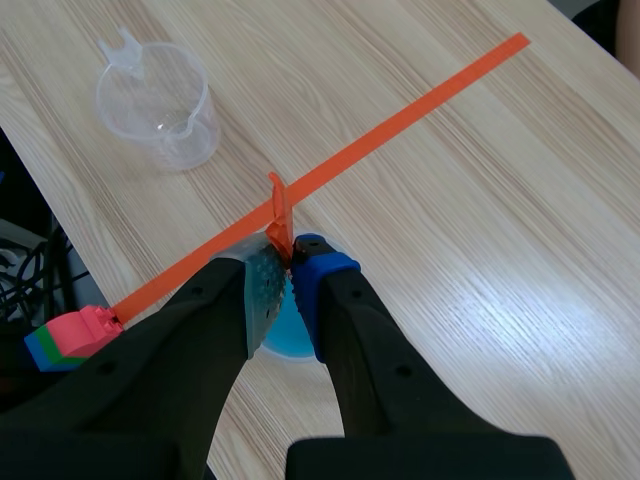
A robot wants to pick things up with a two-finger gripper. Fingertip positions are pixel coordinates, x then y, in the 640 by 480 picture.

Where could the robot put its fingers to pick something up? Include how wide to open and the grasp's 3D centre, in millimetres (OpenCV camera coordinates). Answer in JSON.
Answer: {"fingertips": [[86, 122], [150, 117]], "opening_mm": 57, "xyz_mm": [-187, -106, 348]}

